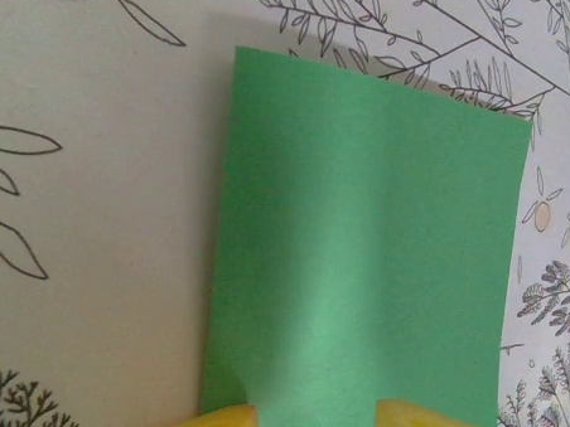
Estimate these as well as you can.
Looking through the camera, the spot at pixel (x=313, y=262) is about 9.5 centimeters away.
